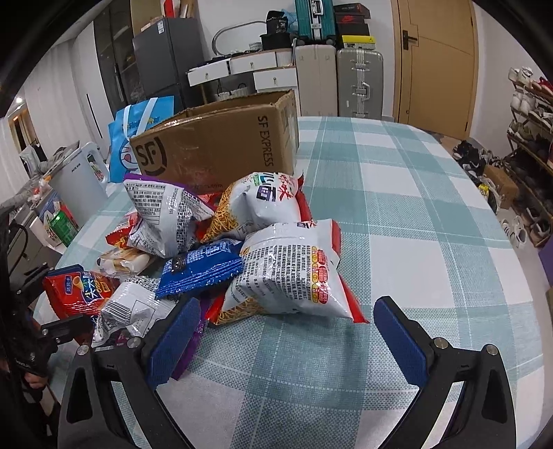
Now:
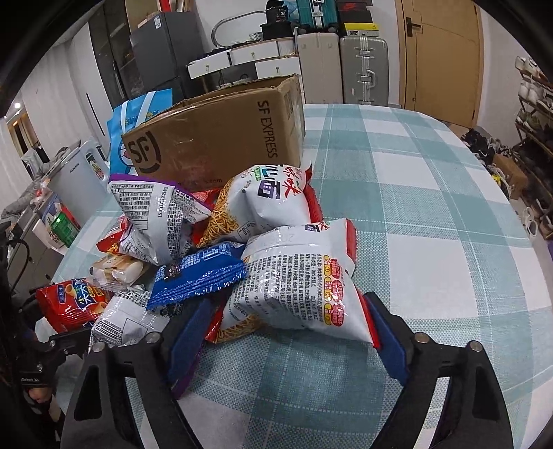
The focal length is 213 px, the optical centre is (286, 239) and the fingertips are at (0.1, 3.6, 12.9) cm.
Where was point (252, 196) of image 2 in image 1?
[251, 198]
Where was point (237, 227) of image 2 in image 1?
[237, 225]
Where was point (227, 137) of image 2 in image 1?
[229, 146]
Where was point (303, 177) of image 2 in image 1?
[296, 183]
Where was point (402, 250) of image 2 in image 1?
[384, 249]
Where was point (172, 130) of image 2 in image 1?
[179, 138]
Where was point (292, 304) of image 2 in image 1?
[286, 285]
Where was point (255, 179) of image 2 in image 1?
[254, 184]
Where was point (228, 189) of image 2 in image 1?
[230, 192]
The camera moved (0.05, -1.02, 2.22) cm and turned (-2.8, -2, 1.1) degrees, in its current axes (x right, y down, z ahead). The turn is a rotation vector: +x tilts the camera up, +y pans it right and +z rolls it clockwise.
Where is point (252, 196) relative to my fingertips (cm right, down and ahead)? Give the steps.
Match in image 1: (251, 198)
Lens distortion: small
Corrected for the turn = (251, 198) rotated by (2.8, 2, -1.1) degrees = (257, 188)
Shift in y = 188 - 196 = -8 px, too small to triangulate
Depth by eye: about 13.4 cm
Right of the camera = (x - centre x) * depth / focal length = (252 - 286) * 13.4 / 213 = -2.1 cm
Down from the camera = (y - centre y) * depth / focal length = (196 - 239) * 13.4 / 213 = -2.7 cm
Offset = (right, down, depth) - fingertips = (-2.1, -2.7, 13.4) - (0.1, 3.6, 12.9) = (-2.2, -6.3, 0.5) cm
Between the fingers? no
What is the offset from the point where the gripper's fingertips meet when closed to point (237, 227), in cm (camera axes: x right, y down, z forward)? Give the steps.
Match in image 1: (237, 225)
Lens distortion: small
Corrected for the turn = (237, 225) rotated by (2.8, 2, -1.1) degrees = (244, 216)
Shift in y = 216 - 227 = -11 px
Pixels from centre = 216 - 239 = -23 px
Depth = (focal length * move down - pixels from centre * move ahead) / shift = (213 * (-1.02) - (-23) * 2.22) / (-11) = (-217.26 - (-51.06)) / (-11) = -166.2 / (-11) = 15.1 cm
Right of the camera = (x - centre x) * depth / focal length = (237 - 286) * 15.1 / 213 = -3.5 cm
Down from the camera = (y - centre y) * depth / focal length = (227 - 239) * 15.1 / 213 = -0.9 cm
Offset = (right, down, depth) - fingertips = (-3.5, -0.9, 15.1) - (0.1, 3.6, 12.9) = (-3.6, -4.5, 2.2) cm
Between the fingers? no
